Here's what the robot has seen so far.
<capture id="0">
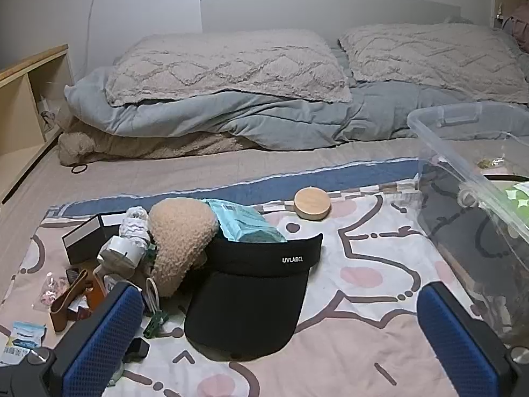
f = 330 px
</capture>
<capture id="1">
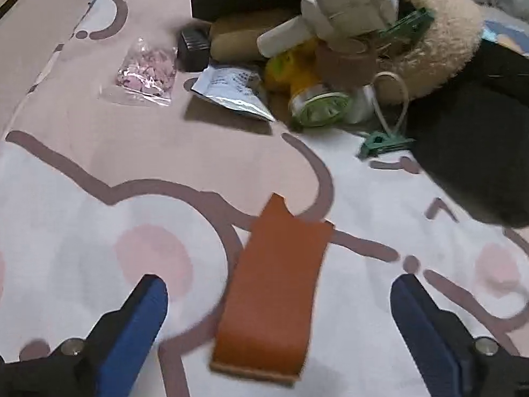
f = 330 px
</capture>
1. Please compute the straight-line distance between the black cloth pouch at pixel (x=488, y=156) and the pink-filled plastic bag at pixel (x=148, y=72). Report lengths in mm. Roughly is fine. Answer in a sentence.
The Euclidean distance from the black cloth pouch at pixel (x=488, y=156) to the pink-filled plastic bag at pixel (x=148, y=72) measures 286 millimeters.
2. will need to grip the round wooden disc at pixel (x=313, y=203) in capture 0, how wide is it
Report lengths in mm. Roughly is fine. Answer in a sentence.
For the round wooden disc at pixel (x=313, y=203) in capture 0, the width is 69 millimeters.
